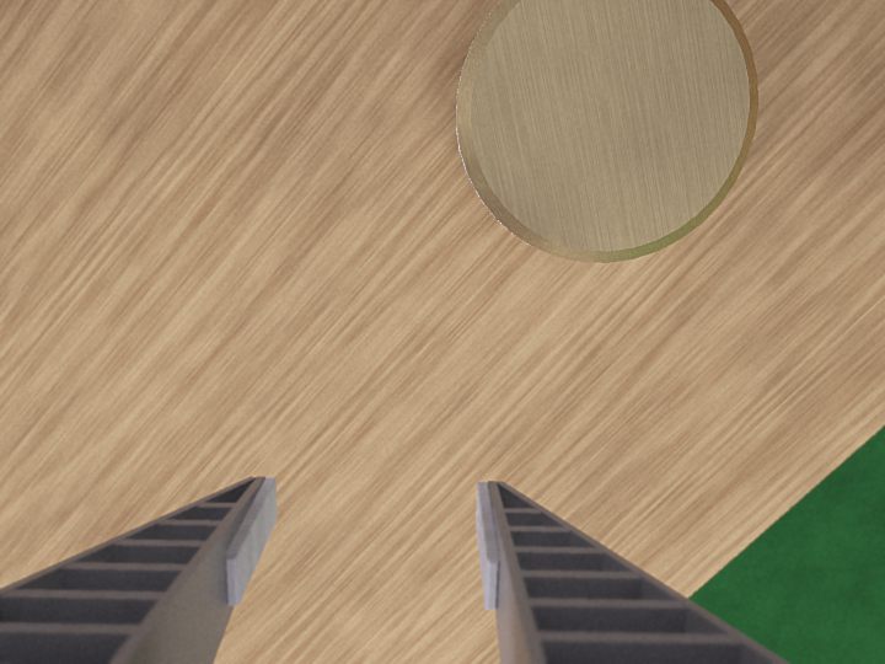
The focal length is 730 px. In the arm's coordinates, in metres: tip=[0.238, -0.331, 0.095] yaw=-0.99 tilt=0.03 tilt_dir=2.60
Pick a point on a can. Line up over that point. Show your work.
Can: at (606, 121)
Where the gripper would land: (411, 344)
Offset right in the image ≈ 0.055 m
Offset up in the image ≈ 0.075 m
Image right, in the arm's axes = (cos(yaw), sin(yaw)) = (cos(-0.99), sin(-0.99)) = (0.549, -0.836)
Image up, in the arm's axes = (-sin(yaw), cos(yaw)) = (0.836, 0.549)
Move = offset right × image right + offset up × image up = 0.055 × (0.549, -0.836) + 0.075 × (0.836, 0.549) = (0.093, -0.005) m
Target = tip + move = (0.238, -0.331) + (0.093, -0.005) = (0.331, -0.336) m
Distance to move = √(0.093² + (-0.005)²) = 0.093 m
Lined up before moving (within 0.02 m)? 0.093 ≥ 0.02, so no
